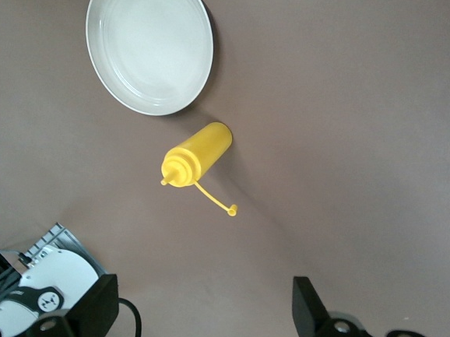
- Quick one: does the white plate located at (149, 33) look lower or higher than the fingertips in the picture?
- higher
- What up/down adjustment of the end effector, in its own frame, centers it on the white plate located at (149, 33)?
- up: 23 centimetres
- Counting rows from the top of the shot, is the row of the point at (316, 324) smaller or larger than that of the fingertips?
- larger
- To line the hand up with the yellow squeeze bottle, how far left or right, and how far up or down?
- left: 3 centimetres, then up: 5 centimetres
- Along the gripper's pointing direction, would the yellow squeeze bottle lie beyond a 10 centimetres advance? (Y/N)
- Y
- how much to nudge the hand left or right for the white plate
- left: 10 centimetres
